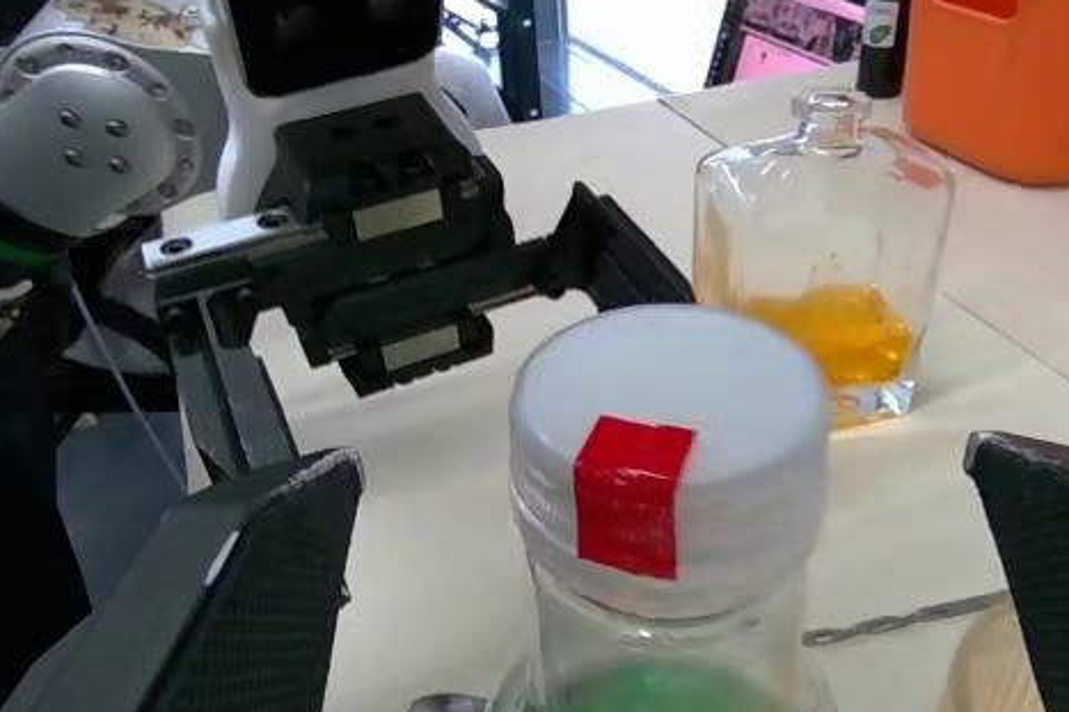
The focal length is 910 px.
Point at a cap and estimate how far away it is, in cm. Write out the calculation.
Position in the image: (671, 449)
Endpoints: (513, 462), (825, 462)
Apparent size = 825 - 513 = 312 px
Actual size: about 3.4 cm
Depth = focal length * actual size / apparent size = 910 * 3.4 / 312 = 9.9 cm
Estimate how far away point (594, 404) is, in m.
0.100
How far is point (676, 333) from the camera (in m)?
0.110
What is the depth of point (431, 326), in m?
0.211
